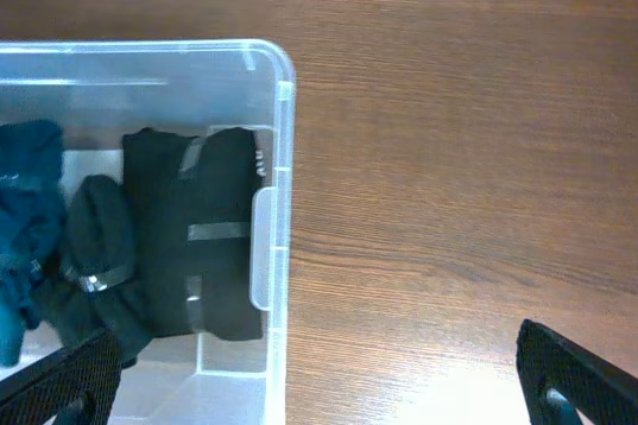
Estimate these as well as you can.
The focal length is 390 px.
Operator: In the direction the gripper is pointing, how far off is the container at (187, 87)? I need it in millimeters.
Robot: About 253 millimeters
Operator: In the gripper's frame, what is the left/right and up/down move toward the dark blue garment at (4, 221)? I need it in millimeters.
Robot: Left by 247 millimeters, down by 69 millimeters
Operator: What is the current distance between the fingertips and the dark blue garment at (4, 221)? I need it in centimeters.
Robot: About 33.1 centimeters
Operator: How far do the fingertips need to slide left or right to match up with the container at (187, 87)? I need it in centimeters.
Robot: Left by 9.4 centimeters
